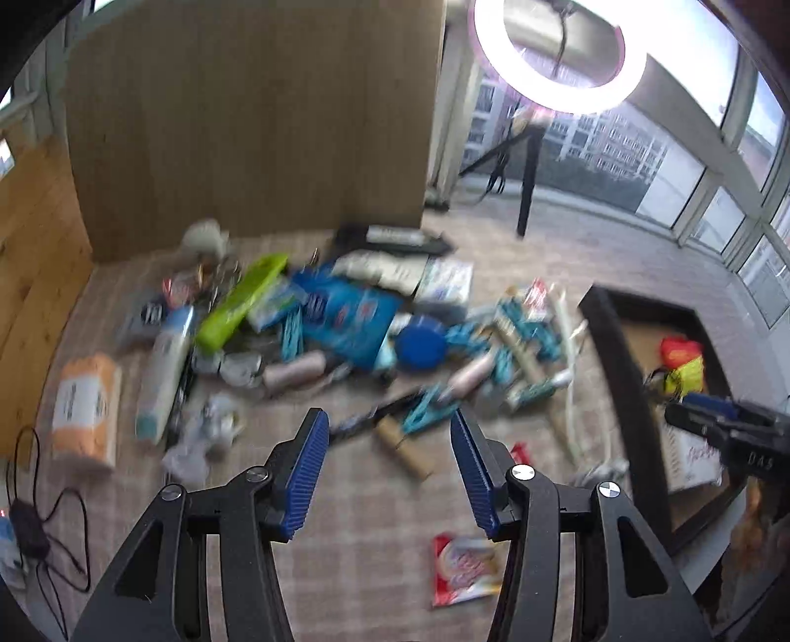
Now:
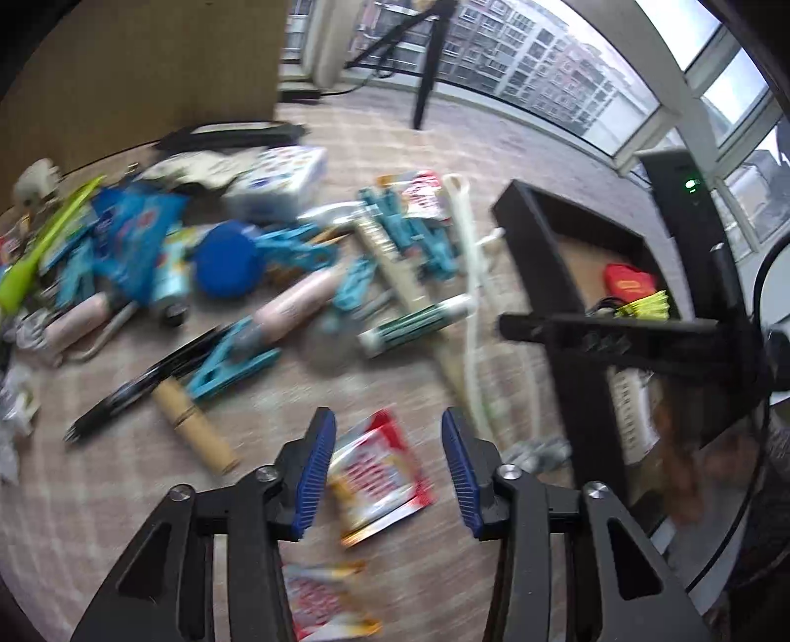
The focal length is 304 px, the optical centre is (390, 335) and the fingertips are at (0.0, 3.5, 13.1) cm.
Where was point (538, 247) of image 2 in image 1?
[610, 335]
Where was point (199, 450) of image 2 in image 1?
[411, 464]
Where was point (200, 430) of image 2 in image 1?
[411, 453]
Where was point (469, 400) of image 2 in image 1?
[568, 441]
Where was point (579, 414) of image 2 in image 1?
[636, 450]
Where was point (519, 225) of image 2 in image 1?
[597, 319]
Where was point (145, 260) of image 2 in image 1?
[370, 339]
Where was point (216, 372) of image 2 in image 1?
[422, 415]
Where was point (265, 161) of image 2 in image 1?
[435, 272]
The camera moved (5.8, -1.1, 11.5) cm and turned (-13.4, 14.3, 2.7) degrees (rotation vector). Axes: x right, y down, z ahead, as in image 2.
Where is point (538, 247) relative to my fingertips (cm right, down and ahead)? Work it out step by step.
Match in image 1: (610, 335)
Lens distortion: too large to triangulate
Depth ≈ 22.8 cm
Right of the camera ≈ 12.6 cm
Down from the camera ≈ -7.5 cm
Offset = (right, down, depth) − fingertips = (12.6, -7.5, 22.8) − (0.0, 3.5, 13.1) = (12.6, -11.0, 9.7) cm
Would closing now pinch that exact spot? no
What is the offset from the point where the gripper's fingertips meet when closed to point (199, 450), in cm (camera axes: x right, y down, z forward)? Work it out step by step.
Match in image 1: (411, 464)
Lens distortion: too large to triangulate
Depth ≈ 12.4 cm
Right of the camera ≈ -9.7 cm
Down from the camera ≈ 5.8 cm
Offset = (right, down, depth) − fingertips = (-9.7, 5.8, 12.4) − (0.0, 3.5, 13.1) = (-9.7, 2.3, -0.7) cm
Would closing now pinch that exact spot? no
